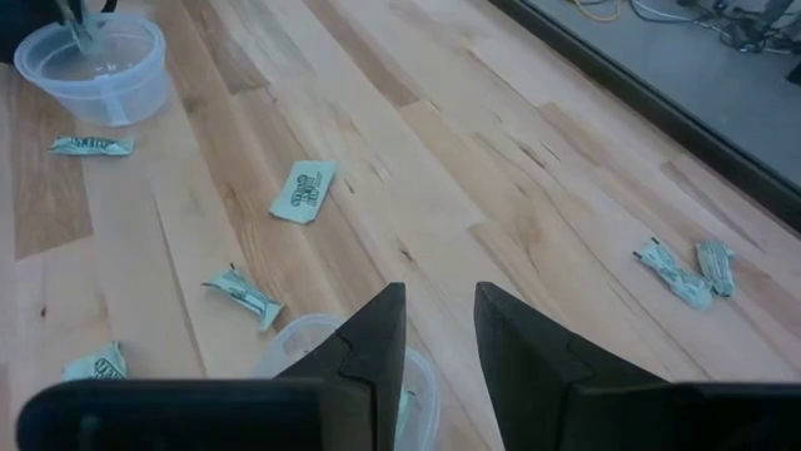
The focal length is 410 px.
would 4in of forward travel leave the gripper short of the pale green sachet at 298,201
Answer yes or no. Yes.
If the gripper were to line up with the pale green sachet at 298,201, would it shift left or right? left
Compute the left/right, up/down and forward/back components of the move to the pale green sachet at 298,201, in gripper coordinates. Left 3.6in, down 1.4in, forward 8.2in.
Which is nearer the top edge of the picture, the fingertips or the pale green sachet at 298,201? The pale green sachet at 298,201.
